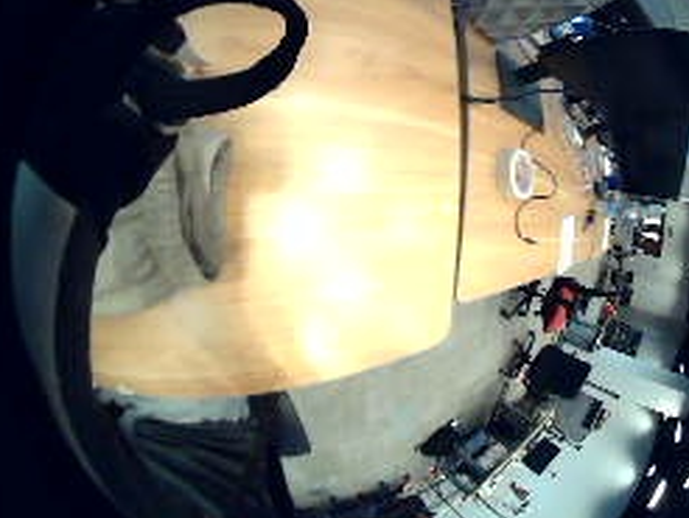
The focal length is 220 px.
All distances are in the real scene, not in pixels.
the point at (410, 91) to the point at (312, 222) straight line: 207 mm.
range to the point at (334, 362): 266 mm.
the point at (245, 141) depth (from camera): 186 mm.
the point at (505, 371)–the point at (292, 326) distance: 2754 mm.
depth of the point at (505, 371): 1861 mm.
